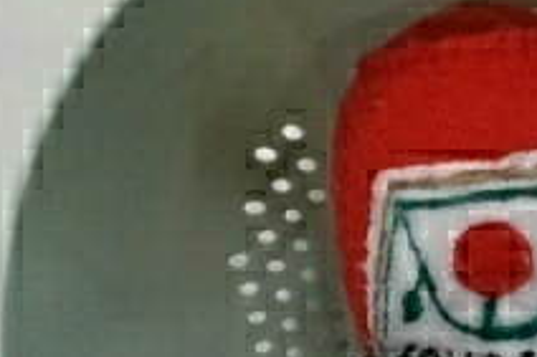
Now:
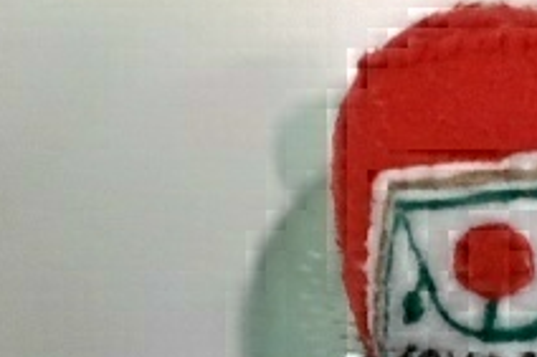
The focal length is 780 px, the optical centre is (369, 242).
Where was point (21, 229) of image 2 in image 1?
out of view
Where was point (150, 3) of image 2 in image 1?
out of view
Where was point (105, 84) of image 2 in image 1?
out of view
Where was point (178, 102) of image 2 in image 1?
out of view
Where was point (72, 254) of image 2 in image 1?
out of view
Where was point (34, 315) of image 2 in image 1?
out of view
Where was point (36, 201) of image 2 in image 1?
out of view
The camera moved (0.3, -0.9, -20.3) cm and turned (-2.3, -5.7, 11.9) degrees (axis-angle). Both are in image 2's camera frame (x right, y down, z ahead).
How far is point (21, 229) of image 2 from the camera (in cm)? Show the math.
In image 1: out of view, so can't triangulate
Depth by eye ≈ 35.7 cm
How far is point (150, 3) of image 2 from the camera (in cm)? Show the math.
In image 1: out of view, so can't triangulate
Depth by eye ≈ 36.5 cm
